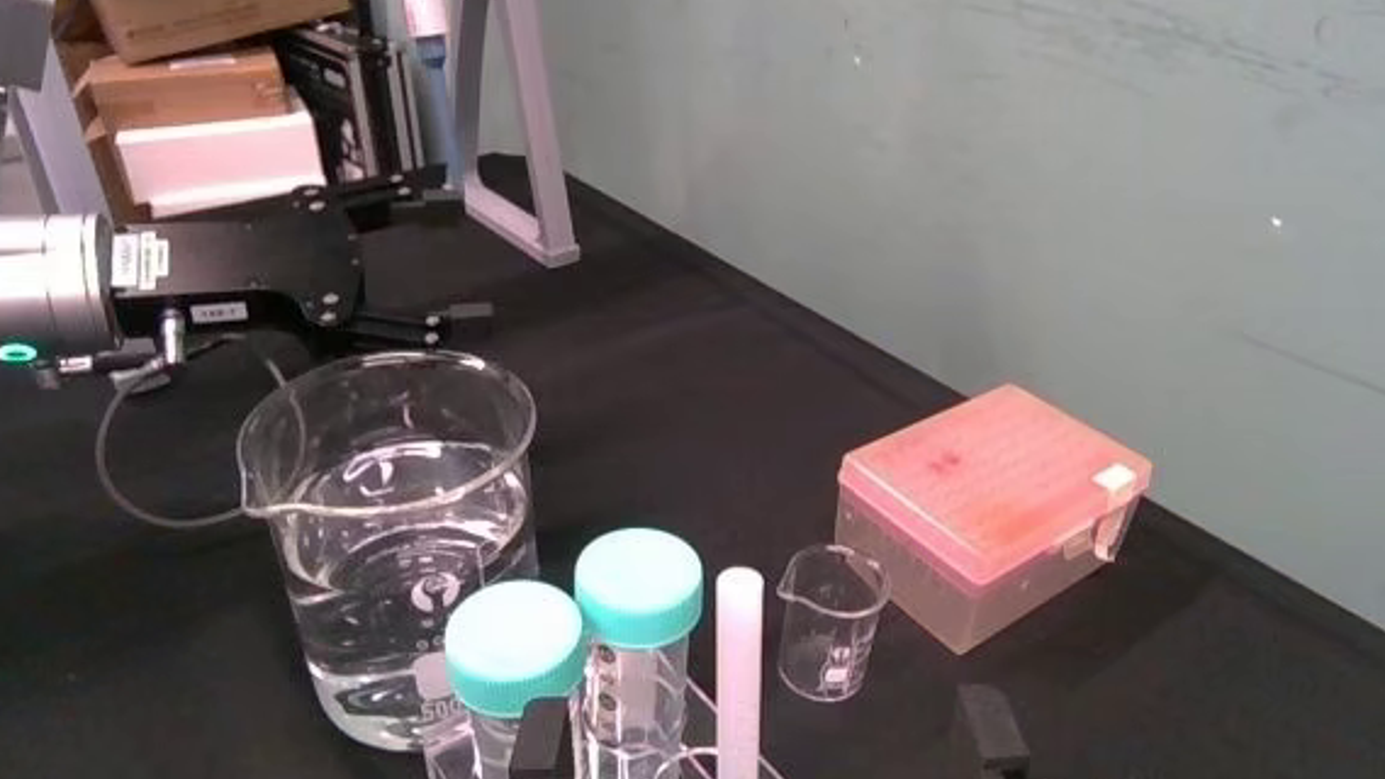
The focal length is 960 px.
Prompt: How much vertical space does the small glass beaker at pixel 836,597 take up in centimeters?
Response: Approximately 4.9 cm

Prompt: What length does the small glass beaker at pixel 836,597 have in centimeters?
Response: Approximately 5.9 cm

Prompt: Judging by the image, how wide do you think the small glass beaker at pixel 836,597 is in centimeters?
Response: Approximately 3.3 cm

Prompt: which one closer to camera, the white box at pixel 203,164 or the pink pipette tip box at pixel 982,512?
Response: The pink pipette tip box

